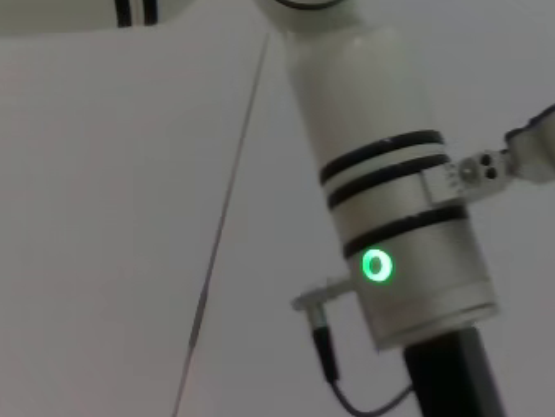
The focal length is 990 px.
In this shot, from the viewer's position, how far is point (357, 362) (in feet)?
2.482

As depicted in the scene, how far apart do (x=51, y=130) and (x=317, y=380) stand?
0.267 meters

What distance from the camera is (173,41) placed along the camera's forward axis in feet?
2.367

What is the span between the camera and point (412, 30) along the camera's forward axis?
2.436ft

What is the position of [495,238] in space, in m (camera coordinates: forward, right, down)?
(0.771, 0.171, 0.024)

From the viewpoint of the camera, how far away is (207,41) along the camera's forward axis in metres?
0.726

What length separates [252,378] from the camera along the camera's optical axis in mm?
742

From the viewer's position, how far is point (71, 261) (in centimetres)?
71.4

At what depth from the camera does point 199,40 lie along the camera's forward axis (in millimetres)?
725

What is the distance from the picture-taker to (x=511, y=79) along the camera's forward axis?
0.758 meters

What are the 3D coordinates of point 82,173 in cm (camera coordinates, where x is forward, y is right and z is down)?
(71.4, -13.7, -2.5)

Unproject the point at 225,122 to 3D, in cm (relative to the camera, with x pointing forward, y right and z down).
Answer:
(73.1, -3.8, -6.3)

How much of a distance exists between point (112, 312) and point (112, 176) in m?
0.098

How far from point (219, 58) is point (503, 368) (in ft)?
1.072

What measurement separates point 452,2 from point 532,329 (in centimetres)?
26.3

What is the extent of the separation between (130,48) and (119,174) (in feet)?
0.296

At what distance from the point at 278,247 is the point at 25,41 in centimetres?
22.9

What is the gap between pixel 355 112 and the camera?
1.435 feet
